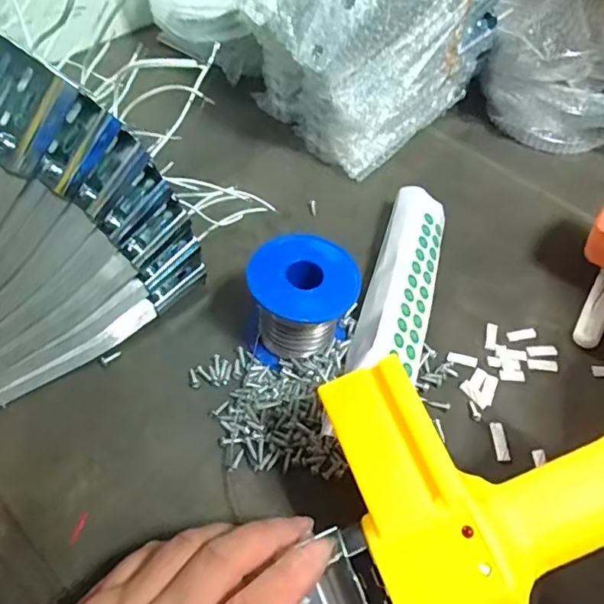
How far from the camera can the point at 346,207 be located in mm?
446

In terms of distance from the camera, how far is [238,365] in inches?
13.48

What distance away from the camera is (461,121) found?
0.539 meters

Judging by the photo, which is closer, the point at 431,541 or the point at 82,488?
the point at 431,541

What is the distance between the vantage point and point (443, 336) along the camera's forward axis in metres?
0.370

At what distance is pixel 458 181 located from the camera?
47.4 cm

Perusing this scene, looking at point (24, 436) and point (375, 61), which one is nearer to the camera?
point (24, 436)

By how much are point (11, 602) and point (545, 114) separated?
546mm

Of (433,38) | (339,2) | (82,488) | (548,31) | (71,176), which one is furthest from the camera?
(548,31)

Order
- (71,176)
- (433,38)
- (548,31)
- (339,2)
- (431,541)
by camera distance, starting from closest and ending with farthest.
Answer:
1. (431,541)
2. (71,176)
3. (339,2)
4. (433,38)
5. (548,31)

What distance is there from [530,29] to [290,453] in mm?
413

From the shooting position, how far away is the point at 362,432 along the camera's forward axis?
24.0 cm

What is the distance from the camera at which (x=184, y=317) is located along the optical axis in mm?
363

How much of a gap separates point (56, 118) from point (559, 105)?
17.34 inches

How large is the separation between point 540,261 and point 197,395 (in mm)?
284

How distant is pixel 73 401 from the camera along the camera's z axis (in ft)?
1.049

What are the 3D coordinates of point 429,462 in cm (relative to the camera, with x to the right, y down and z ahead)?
(5.5, 6.9, 23.3)

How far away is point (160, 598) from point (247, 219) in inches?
10.84

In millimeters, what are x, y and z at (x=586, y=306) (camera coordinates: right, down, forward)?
(205, 3, 390)

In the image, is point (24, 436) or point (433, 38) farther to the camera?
point (433, 38)

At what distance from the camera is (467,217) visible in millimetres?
448

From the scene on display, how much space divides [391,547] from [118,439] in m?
0.168

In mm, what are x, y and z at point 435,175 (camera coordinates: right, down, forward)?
(118, -112, 476)
